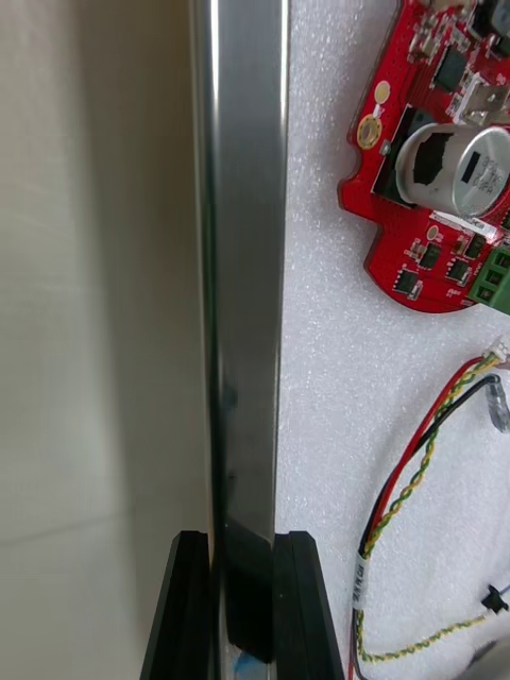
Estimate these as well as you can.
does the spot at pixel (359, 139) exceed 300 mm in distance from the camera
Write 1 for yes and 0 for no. 0
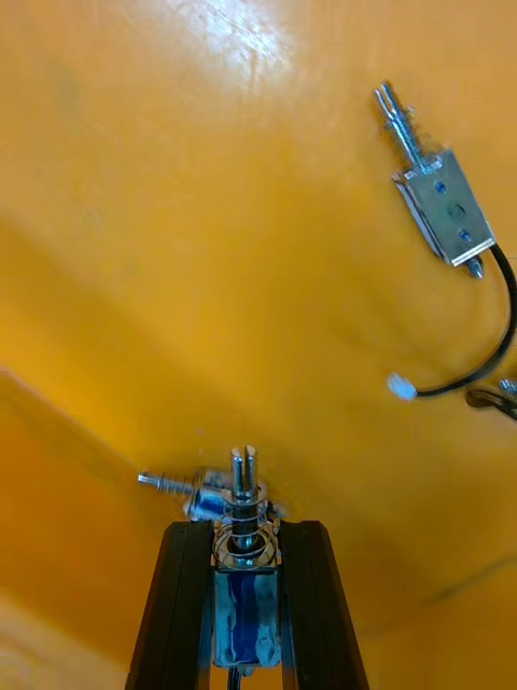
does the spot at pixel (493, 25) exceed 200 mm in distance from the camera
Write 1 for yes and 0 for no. 0
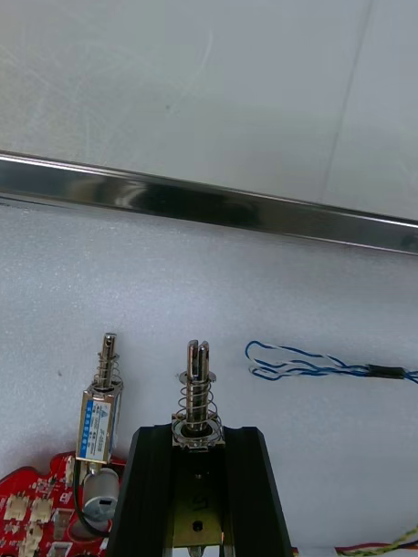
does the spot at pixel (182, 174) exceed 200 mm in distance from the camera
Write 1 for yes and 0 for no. 0
